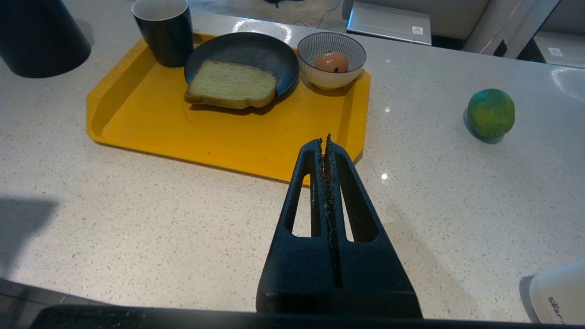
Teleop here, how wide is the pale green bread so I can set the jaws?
approximately 0.136 m
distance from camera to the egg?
approximately 0.499 m
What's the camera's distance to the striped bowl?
approximately 0.517 m
